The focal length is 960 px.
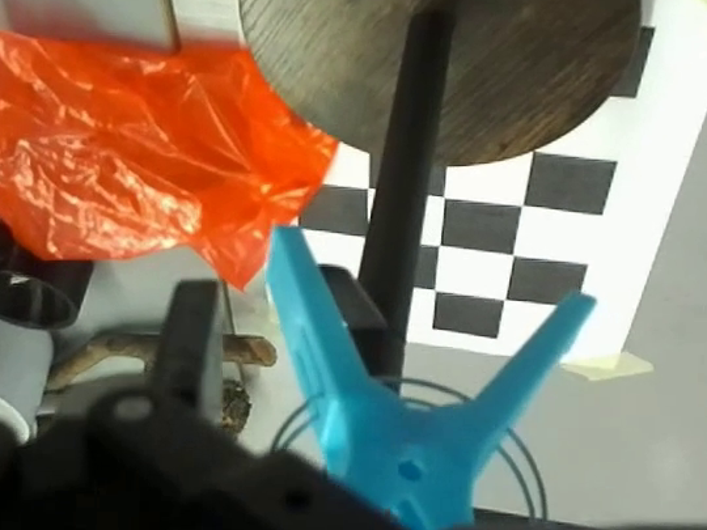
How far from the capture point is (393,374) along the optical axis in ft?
0.939

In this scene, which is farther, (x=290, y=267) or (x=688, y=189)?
(x=688, y=189)

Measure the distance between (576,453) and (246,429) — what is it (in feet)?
0.777

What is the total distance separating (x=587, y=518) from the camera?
2.471 ft

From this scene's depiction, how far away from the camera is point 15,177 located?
0.491 meters

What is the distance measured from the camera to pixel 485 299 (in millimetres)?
565

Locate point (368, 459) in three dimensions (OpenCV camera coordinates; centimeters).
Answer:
(0.3, 4.1, 20.9)

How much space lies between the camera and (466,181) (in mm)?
493

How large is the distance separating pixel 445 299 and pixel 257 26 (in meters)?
0.221

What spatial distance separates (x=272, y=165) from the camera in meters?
0.483

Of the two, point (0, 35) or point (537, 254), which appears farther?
point (537, 254)

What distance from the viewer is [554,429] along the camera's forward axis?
2.191 feet

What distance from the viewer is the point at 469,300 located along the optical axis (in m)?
0.569

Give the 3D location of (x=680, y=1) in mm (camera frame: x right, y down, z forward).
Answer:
(133, -108, 394)

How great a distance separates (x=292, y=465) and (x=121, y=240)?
1.435ft

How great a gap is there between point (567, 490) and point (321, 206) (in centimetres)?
33.0

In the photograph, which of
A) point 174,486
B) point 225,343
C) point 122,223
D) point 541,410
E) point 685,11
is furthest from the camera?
point 541,410

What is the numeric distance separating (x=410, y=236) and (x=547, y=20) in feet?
0.418

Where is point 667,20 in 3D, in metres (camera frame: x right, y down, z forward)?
(0.130, -0.102, 0.402)

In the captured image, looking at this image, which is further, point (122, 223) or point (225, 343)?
point (225, 343)

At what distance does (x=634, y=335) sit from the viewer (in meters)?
0.572

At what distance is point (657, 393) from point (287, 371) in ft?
0.775

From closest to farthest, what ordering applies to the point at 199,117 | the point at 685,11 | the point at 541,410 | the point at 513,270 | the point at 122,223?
the point at 685,11, the point at 199,117, the point at 122,223, the point at 513,270, the point at 541,410
